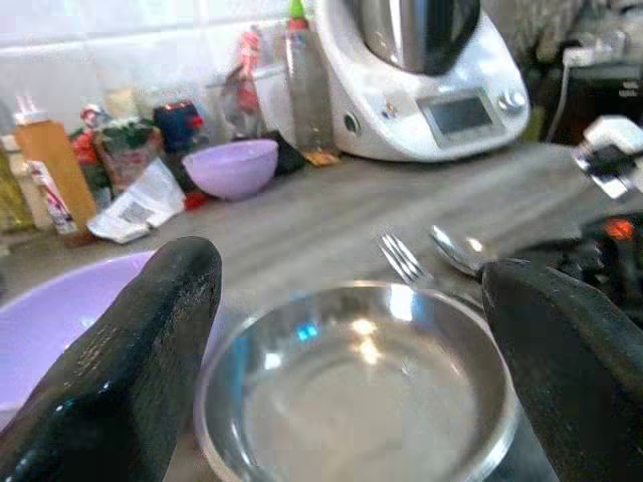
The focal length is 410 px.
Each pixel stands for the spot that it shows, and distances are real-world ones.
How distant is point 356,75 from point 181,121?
0.281 metres

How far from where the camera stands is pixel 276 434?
214mm

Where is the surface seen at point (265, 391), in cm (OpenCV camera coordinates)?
(-3.5, 8.7, 23.7)

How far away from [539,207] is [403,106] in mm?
253

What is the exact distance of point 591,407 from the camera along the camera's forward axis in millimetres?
66

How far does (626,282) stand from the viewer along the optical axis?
22.5 centimetres

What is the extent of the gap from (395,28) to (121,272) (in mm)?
540

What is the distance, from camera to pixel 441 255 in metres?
0.370

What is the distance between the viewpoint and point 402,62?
2.064ft

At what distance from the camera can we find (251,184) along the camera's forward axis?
23.12 inches

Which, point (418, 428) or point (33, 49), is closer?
point (418, 428)

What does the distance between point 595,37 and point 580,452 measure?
0.943 meters

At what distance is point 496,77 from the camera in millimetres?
648

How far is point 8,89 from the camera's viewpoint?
22.89 inches

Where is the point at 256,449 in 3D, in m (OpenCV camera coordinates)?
(-0.034, 0.103, 0.200)

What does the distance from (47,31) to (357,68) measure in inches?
17.89

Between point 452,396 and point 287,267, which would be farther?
point 287,267

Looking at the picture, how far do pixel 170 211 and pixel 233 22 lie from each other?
0.357m

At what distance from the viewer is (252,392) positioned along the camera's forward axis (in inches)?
9.15

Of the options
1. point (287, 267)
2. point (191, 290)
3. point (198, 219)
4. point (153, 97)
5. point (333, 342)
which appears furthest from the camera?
point (153, 97)

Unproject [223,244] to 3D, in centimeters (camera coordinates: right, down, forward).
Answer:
(-11.7, 0.5, 46.4)

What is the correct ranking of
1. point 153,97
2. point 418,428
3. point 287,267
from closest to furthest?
point 418,428 < point 287,267 < point 153,97

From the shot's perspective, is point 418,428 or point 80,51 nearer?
point 418,428
